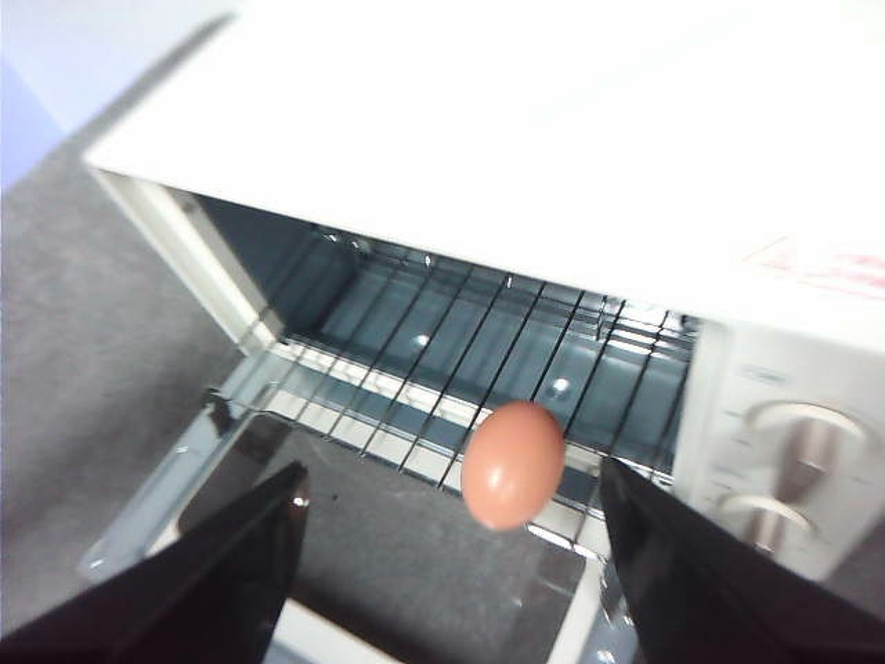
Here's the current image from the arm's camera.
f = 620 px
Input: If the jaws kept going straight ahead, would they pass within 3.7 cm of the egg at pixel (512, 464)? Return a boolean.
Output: false
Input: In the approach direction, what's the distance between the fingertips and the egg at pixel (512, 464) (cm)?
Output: Approximately 11.4 cm.
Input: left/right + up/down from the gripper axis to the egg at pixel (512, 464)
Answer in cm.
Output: 2.3 cm right, 7.1 cm down.
